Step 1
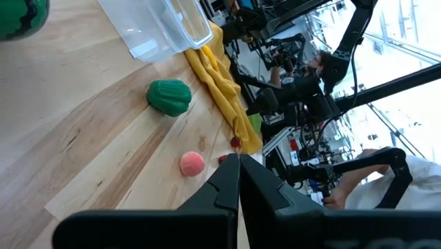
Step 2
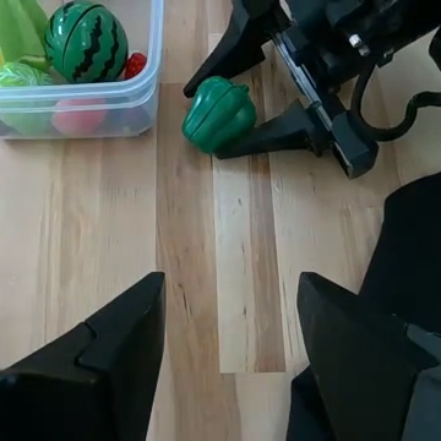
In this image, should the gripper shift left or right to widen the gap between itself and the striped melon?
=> right
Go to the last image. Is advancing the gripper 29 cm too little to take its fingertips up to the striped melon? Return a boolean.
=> false
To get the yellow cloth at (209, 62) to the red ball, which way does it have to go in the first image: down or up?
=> down
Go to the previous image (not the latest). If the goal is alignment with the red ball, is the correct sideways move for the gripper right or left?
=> left
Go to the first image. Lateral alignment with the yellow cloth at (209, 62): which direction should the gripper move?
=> left
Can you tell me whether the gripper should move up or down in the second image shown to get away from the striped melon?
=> down
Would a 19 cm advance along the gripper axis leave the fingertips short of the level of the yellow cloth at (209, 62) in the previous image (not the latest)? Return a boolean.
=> true
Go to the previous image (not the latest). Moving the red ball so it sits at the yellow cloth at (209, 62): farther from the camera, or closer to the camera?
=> farther
